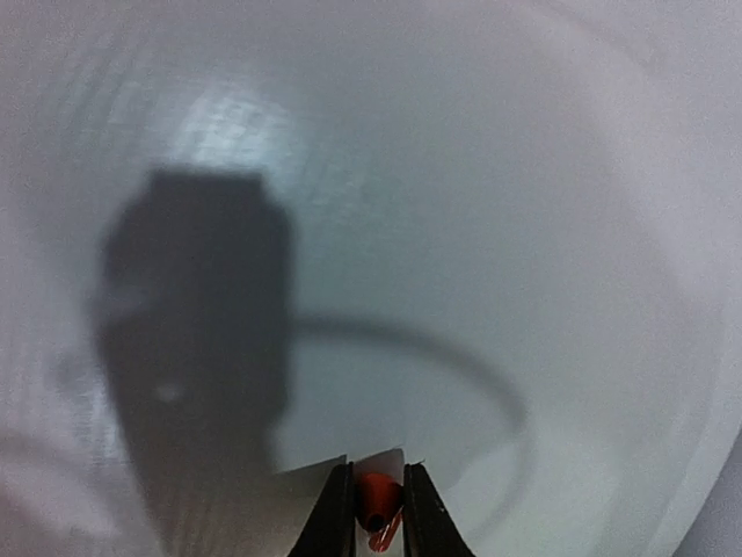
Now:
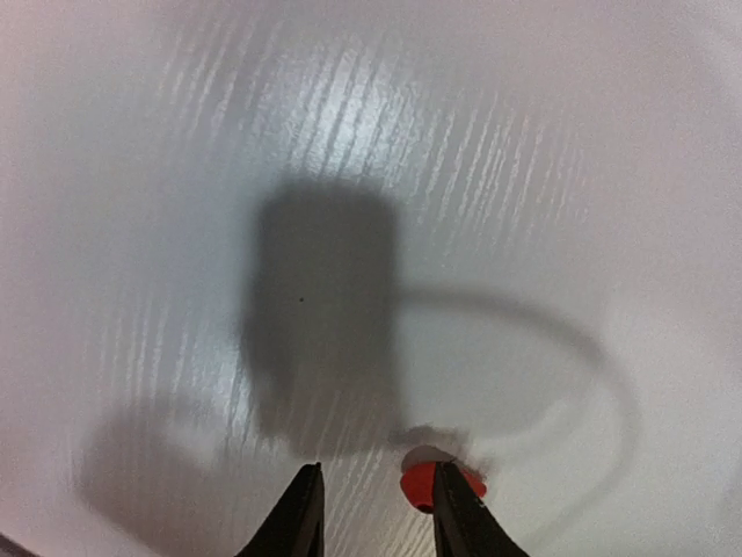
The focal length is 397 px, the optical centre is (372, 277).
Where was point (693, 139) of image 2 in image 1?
[523, 196]
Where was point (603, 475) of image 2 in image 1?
out of view
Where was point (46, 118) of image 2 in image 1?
out of view
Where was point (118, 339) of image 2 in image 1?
out of view
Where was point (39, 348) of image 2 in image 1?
out of view
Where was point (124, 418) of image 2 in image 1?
out of view
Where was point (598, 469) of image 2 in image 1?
out of view
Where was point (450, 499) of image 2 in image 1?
on the gripper
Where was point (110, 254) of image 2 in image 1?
out of view
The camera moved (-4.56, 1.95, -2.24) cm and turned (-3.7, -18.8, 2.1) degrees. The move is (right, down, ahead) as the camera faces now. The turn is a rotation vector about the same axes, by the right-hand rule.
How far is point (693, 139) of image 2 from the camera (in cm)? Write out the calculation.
Same point in image 1: (523, 196)
Lens distortion: too large to triangulate
Depth by eye ~ 10.5 cm
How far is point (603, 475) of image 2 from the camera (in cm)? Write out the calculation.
Same point in image 1: out of view, so can't triangulate
Depth by eye ~ 13.2 cm
